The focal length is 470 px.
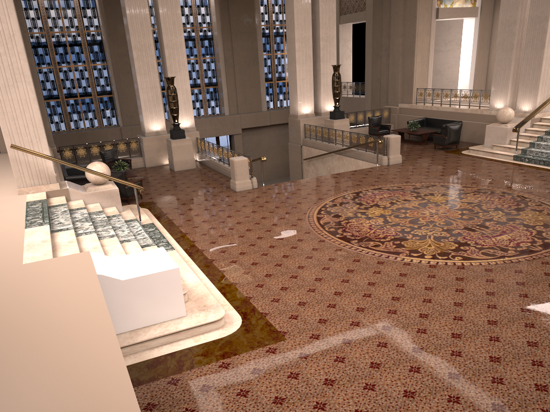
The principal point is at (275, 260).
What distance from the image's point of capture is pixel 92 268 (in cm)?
543

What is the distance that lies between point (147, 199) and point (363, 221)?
5.69 metres

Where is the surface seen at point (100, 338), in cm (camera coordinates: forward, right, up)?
(398, -147, -66)

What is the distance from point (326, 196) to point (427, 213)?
2.57 meters

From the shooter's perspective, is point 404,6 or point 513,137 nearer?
point 513,137

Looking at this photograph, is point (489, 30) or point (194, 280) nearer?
point (194, 280)

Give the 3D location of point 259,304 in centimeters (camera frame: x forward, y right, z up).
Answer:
(642, -21, -61)

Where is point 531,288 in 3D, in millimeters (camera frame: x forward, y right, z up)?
(6386, 3461, -380)

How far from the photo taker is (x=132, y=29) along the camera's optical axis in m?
14.7

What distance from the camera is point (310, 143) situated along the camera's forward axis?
17.6 m

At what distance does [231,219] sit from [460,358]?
609cm

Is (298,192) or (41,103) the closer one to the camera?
(298,192)

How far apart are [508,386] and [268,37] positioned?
23.1 metres

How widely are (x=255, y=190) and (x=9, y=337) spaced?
28.3 feet

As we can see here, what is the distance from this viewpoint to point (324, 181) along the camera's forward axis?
41.6 feet

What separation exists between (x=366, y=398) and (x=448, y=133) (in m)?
12.8

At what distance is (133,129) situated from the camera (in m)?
21.6

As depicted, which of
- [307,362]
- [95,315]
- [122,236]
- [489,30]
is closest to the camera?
[95,315]

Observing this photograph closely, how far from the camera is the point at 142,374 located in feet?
16.8

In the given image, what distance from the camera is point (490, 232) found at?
8.43 m

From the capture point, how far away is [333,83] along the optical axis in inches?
660

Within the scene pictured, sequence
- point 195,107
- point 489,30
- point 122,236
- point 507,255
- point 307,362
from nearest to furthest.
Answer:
point 307,362
point 507,255
point 122,236
point 489,30
point 195,107

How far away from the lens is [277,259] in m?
7.85
